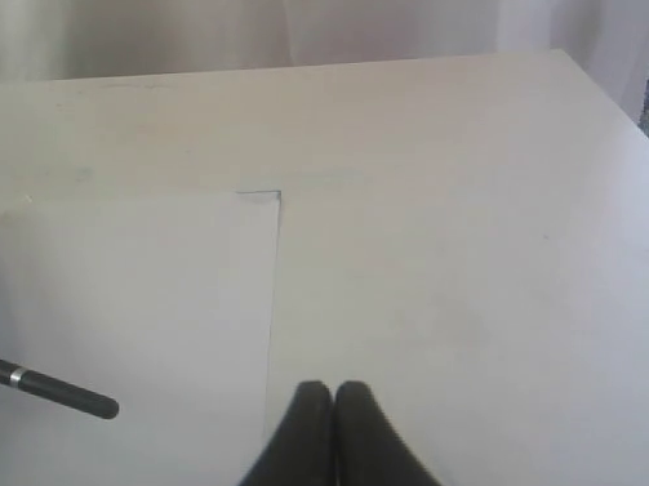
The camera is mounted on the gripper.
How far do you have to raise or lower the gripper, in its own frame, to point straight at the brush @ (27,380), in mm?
Down by 70 mm

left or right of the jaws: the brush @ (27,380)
Left

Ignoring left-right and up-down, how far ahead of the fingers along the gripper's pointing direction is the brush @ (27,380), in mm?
Approximately 140 mm

